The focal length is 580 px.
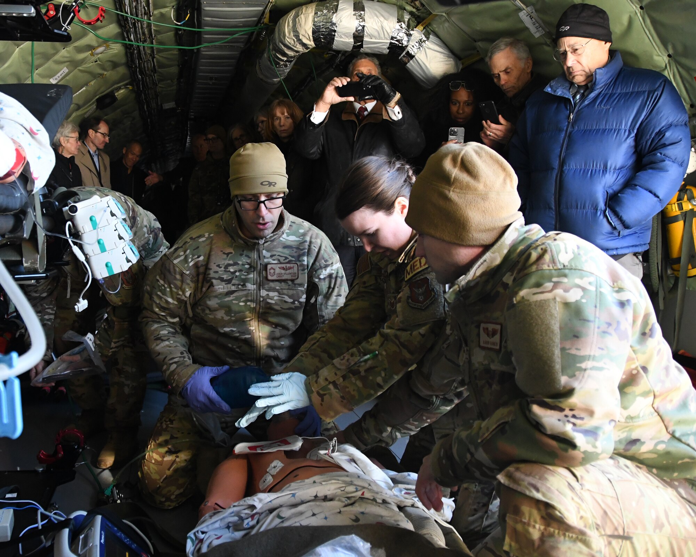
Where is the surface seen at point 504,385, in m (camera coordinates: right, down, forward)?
(0.36, 0.24, 1.32)

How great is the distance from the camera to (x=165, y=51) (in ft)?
16.4

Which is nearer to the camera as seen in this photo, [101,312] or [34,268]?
[34,268]

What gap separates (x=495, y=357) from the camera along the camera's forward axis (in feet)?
4.35

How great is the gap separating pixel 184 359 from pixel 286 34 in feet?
8.02

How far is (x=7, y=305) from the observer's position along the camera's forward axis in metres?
1.37

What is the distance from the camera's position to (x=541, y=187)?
2.67 m

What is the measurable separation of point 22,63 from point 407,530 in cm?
393

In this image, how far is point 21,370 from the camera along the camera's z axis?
2.59 ft

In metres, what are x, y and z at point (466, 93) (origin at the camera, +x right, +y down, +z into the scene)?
(0.68, -1.06, 3.29)

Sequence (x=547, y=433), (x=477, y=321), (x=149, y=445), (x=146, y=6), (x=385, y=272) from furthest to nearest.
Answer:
(x=146, y=6)
(x=149, y=445)
(x=385, y=272)
(x=477, y=321)
(x=547, y=433)

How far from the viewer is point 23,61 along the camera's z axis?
381 cm

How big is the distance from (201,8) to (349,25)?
1.13 meters

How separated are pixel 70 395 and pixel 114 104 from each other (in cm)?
369

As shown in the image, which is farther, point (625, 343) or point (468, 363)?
point (468, 363)

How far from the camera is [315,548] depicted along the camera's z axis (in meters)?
1.32

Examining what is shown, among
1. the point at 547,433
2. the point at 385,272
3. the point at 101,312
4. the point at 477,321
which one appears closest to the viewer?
the point at 547,433

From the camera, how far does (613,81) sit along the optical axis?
2.56 meters

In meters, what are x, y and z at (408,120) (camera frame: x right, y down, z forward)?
(0.34, -0.89, 3.24)

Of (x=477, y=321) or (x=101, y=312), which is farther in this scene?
(x=101, y=312)

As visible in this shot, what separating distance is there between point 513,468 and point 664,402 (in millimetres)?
375

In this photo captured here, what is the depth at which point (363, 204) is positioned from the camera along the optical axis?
1.81 meters

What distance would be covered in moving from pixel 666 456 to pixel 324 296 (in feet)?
5.19
